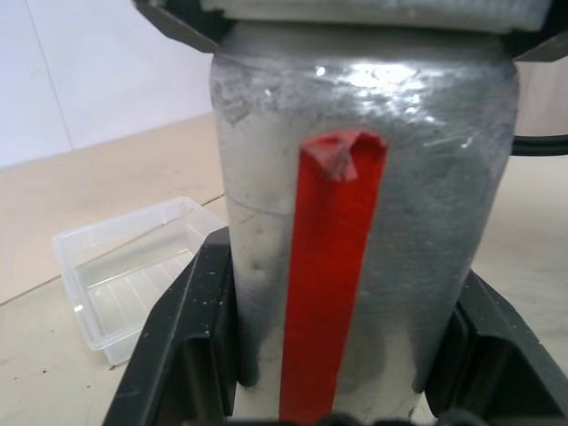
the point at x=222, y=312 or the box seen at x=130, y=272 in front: the point at x=222, y=312
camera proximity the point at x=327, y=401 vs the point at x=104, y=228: the point at x=327, y=401
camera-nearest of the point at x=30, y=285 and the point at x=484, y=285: the point at x=484, y=285
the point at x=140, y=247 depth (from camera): 29.0 cm
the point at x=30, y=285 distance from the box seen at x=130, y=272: 7.5 cm
